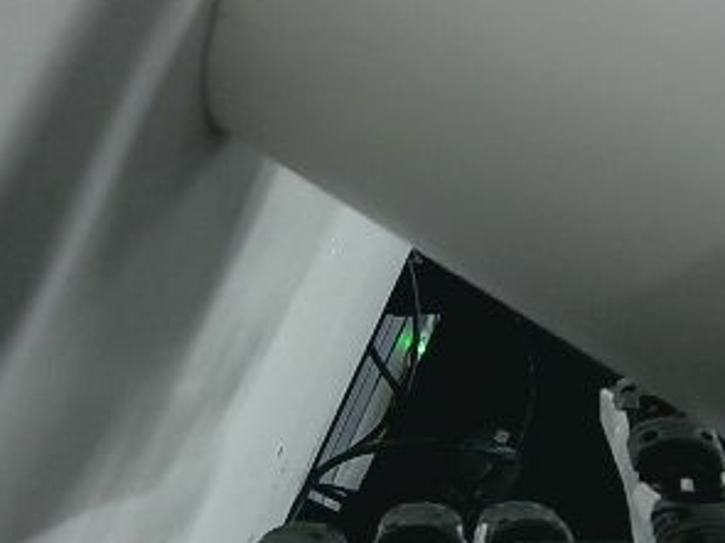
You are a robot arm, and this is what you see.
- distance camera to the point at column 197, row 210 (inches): 7.2
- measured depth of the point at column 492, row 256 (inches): 5.4
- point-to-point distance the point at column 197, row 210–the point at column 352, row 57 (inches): 2.2
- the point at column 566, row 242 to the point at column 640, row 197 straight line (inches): 0.4
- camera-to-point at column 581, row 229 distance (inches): 4.9
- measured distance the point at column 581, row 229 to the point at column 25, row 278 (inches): 2.4
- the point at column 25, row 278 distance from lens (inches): 5.0
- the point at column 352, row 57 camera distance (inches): 5.3
